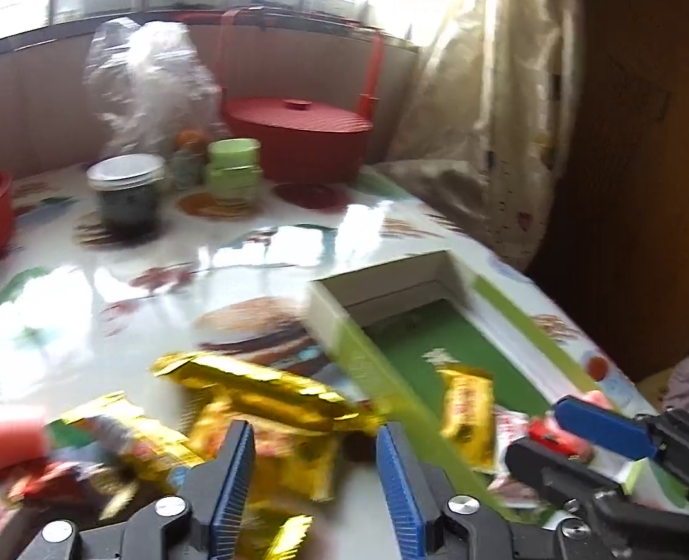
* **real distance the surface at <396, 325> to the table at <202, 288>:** 6 inches.
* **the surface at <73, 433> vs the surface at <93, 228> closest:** The surface at <73, 433>.
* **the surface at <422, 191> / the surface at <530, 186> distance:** 9 inches.
